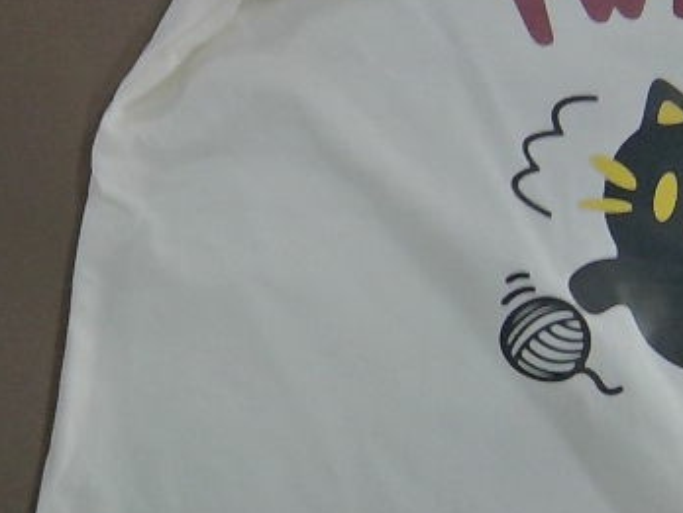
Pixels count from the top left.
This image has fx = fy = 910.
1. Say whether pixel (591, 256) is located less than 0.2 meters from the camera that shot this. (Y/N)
N.
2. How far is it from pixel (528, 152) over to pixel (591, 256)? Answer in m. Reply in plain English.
The segment joining pixel (528, 152) and pixel (591, 256) has a length of 0.044 meters.
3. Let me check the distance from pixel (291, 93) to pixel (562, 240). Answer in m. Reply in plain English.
Taking depth into account, pixel (291, 93) and pixel (562, 240) are 0.110 meters apart.
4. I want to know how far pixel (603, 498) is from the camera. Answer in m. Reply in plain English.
Along the camera's viewing axis, pixel (603, 498) is 0.326 meters out.
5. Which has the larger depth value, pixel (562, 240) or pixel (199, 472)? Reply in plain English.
For pixel (562, 240) versus pixel (199, 472), the deeper object is pixel (562, 240).
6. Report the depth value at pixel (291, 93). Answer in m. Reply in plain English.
Pixel (291, 93) lies at roughly 0.308 meters from the camera.
